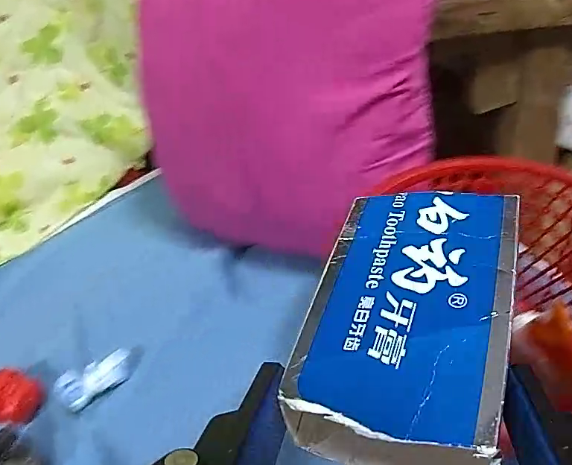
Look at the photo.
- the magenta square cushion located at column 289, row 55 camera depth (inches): 14
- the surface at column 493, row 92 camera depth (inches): 20
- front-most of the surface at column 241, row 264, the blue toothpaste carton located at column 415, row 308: blue toothpaste carton located at column 415, row 308
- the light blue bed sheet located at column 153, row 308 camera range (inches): 20
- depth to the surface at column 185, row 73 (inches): 17
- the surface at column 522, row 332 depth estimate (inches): 12
